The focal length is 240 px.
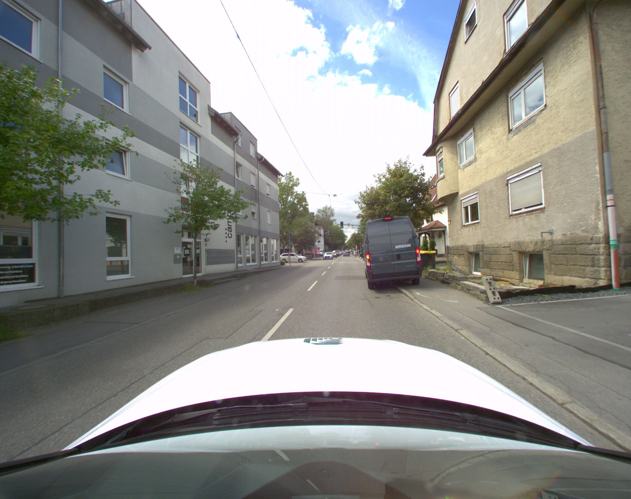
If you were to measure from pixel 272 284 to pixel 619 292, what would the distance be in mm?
12041

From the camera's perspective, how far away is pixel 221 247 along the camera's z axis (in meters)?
16.6

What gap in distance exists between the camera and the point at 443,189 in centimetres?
1405

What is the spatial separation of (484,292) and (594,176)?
4210 millimetres

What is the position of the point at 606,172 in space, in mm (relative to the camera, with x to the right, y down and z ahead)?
(7387, -1909, 6081)

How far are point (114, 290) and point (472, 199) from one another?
1655 centimetres

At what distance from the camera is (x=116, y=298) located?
26.1ft

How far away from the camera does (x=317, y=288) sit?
396 inches

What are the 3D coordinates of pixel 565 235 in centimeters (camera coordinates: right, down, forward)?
(744, -37, 714)

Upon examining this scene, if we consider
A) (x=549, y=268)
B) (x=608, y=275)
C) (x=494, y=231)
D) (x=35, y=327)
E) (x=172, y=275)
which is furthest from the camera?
(x=172, y=275)

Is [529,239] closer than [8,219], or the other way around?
[8,219]

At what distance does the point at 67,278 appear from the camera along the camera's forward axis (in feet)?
26.0

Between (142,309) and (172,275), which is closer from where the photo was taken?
(142,309)

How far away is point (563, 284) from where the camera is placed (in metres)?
7.23

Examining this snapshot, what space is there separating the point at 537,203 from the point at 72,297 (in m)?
16.1

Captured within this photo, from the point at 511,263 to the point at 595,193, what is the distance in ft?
12.4

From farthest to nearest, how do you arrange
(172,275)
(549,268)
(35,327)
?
(172,275), (549,268), (35,327)

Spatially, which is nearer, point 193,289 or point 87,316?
point 87,316

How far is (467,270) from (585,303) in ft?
25.0

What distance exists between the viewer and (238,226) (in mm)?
18895

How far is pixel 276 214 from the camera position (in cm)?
2740

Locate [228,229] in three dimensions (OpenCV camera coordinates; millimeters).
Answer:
(-6817, -1341, 17530)

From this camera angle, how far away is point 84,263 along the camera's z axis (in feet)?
27.7
